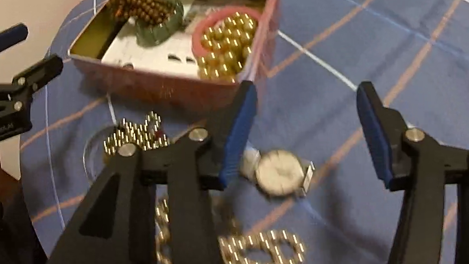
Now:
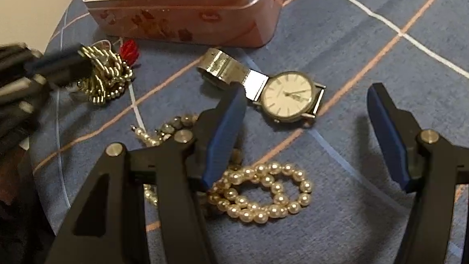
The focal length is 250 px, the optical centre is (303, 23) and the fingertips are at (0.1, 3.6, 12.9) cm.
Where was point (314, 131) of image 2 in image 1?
[305, 203]
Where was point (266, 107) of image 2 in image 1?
[260, 181]
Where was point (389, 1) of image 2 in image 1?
[370, 73]
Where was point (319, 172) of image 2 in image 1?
[311, 236]
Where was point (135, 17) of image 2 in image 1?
[124, 82]
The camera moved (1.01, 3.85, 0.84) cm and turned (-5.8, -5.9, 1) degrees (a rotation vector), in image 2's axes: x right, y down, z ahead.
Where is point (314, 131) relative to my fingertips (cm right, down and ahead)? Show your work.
Same point in image 1: (305, 203)
Lens distortion: too large to triangulate
Estimated depth: about 12.8 cm
Right of the camera: about 0.6 cm
Down from the camera: about 5.9 cm
Offset = (right, down, depth) - fingertips = (0.6, 5.9, 12.8) - (0.1, 3.6, 12.9) = (0.5, 2.3, -0.1) cm
Between the fingers? no
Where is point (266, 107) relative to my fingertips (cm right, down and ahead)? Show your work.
Same point in image 1: (260, 181)
Lens distortion: too large to triangulate
Estimated depth: about 13.3 cm
Right of the camera: about -2.0 cm
Down from the camera: about 4.7 cm
Offset = (right, down, depth) - fingertips = (-2.0, 4.7, 13.3) - (0.1, 3.6, 12.9) = (-2.1, 1.1, 0.4) cm
Between the fingers? maybe
